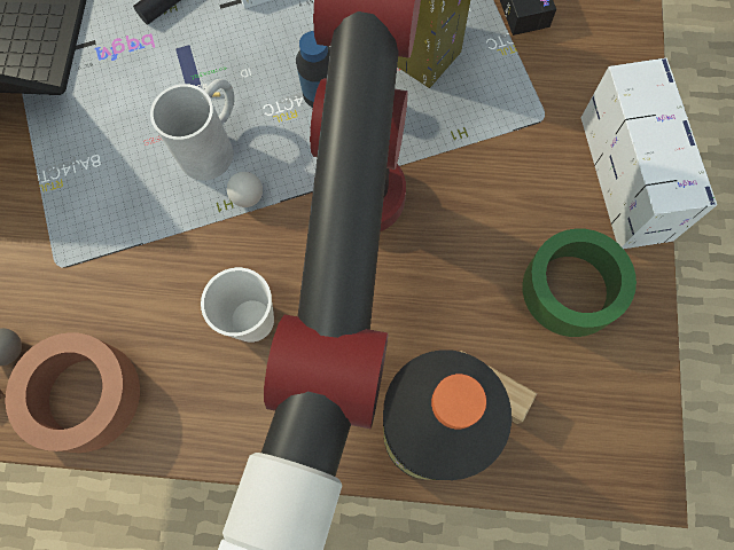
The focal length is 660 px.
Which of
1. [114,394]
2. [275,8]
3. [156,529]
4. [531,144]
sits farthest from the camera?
[156,529]

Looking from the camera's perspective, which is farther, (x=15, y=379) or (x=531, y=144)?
(x=531, y=144)

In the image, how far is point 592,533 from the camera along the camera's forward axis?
4.659 ft

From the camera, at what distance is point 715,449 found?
1465mm

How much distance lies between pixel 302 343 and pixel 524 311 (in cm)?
33.6

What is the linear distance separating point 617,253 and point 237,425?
429mm

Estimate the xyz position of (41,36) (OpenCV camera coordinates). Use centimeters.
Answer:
(-40.1, -29.5, 81.3)

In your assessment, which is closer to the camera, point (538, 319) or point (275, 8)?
point (538, 319)

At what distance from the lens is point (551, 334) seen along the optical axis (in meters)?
0.700

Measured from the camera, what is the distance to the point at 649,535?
4.645 ft

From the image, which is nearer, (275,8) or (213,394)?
(213,394)

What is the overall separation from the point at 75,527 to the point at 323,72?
1.222 metres

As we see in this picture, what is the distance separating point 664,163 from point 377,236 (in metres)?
0.333

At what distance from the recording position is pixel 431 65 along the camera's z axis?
2.453 feet

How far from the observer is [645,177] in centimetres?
64.0

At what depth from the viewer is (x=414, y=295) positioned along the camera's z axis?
28.22 inches

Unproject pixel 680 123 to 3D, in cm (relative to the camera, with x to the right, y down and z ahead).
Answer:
(31.3, -15.2, 65.6)

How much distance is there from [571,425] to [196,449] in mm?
384

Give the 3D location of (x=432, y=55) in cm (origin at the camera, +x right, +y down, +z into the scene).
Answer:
(7.3, -24.3, 72.9)

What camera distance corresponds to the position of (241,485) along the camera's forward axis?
1.420 feet

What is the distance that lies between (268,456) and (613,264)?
1.400ft

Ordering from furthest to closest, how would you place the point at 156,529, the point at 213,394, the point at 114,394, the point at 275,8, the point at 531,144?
the point at 156,529 > the point at 275,8 > the point at 531,144 > the point at 213,394 > the point at 114,394

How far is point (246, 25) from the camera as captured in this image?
2.707 feet
